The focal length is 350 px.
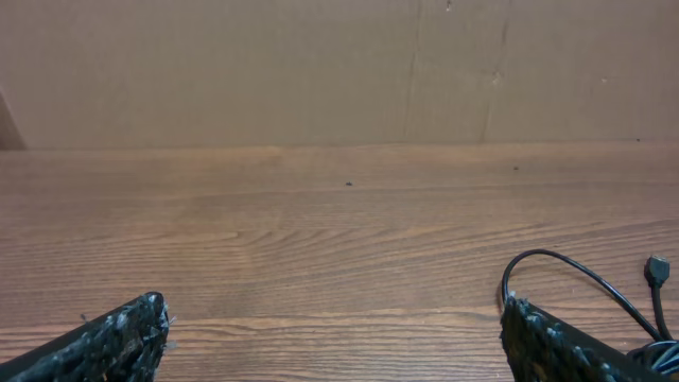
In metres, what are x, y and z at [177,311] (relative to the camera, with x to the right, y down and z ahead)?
(-0.143, 0.105, 0.301)

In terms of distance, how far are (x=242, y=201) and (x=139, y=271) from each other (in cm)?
15.1

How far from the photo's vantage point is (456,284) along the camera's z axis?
32.9 cm

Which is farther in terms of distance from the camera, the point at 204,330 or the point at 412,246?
the point at 412,246

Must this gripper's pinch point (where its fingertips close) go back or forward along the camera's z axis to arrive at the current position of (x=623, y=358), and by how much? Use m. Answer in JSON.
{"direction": "back", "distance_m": 0.032}

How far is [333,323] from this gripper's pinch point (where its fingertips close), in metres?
0.211

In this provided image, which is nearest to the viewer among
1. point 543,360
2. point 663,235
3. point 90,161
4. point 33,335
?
point 543,360

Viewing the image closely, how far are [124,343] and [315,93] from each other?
54.1 centimetres

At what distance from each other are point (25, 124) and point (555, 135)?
36.97 inches

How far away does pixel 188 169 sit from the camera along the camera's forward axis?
21.24 inches

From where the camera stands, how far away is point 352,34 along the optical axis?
54.0 centimetres

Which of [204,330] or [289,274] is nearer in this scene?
[204,330]

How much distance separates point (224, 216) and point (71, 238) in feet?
0.552

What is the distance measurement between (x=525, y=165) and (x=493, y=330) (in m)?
0.357

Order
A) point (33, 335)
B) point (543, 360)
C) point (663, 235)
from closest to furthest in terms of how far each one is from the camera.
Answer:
point (543, 360) < point (33, 335) < point (663, 235)

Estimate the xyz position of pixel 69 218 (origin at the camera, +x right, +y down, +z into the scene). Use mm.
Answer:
(-337, 33, 424)

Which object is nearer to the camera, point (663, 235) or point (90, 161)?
point (663, 235)

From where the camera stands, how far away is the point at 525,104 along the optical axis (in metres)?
0.609

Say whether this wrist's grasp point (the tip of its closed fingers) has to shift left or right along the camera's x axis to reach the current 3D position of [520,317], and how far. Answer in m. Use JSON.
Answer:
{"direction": "right", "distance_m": 0.047}

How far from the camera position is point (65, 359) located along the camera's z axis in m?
0.060

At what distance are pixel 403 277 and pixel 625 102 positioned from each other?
58.5 centimetres

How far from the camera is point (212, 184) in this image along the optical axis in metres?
0.499

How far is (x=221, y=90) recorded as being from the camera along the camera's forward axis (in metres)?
0.569

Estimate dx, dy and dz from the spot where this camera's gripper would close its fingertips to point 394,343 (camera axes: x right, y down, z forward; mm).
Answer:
(44, 88, 180)

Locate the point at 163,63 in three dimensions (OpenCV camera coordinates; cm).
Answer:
(-28.1, -20.4, 54.3)

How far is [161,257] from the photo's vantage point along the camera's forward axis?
1.188ft

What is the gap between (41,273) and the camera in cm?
34.0
